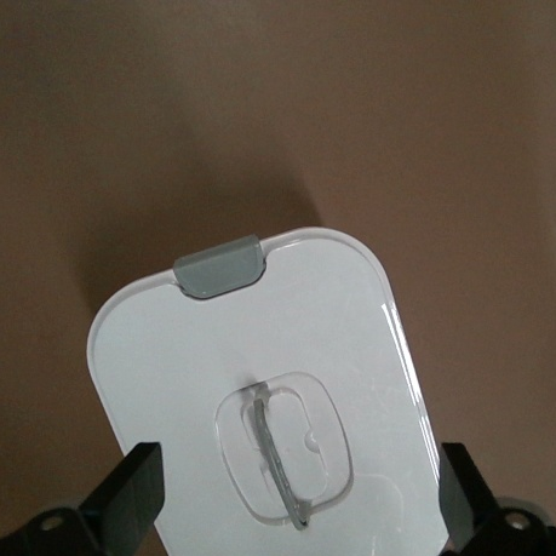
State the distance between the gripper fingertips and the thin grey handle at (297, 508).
I estimate 11.1 in.
